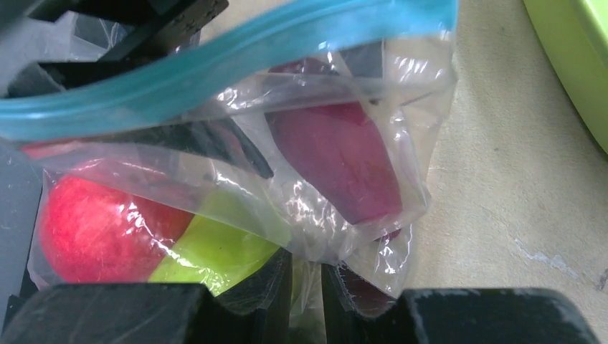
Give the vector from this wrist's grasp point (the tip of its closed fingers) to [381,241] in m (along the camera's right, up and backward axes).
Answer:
(0.044, -0.001, -0.032)

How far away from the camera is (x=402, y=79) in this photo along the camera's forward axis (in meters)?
0.180

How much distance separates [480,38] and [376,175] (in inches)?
3.84

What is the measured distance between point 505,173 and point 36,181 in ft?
1.141

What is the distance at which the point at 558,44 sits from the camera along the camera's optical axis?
5.26 inches

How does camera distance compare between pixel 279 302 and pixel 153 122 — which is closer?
pixel 279 302

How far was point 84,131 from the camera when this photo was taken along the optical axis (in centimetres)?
8.5

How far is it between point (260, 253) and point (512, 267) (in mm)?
129

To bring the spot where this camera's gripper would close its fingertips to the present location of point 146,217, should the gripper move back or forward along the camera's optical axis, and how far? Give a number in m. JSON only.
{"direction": "forward", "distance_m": 0.024}

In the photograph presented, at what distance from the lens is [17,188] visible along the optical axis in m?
0.265

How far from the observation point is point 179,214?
17.5 centimetres

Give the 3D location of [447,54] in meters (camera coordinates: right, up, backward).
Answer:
(0.079, 0.070, -0.177)

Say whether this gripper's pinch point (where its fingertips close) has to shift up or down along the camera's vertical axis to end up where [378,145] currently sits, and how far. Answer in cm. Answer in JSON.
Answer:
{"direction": "up", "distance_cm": 5.4}

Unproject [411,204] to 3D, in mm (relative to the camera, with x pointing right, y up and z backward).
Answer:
(58, -16, -176)

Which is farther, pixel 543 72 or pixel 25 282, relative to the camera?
pixel 25 282

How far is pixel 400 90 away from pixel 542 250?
111 mm

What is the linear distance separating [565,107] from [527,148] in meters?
0.028

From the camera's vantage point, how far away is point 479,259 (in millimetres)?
162

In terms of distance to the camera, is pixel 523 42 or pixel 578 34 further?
pixel 523 42

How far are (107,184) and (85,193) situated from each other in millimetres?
15

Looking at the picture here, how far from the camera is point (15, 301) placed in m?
0.250

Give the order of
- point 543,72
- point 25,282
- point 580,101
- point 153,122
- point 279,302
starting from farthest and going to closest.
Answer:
point 25,282, point 543,72, point 580,101, point 153,122, point 279,302

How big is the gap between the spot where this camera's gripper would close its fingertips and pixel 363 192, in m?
0.054

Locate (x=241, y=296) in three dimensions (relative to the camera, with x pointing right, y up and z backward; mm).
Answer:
(-18, -32, -82)

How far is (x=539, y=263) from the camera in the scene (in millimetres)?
154

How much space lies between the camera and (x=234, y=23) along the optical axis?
229 millimetres

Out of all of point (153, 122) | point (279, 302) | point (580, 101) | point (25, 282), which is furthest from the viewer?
point (25, 282)
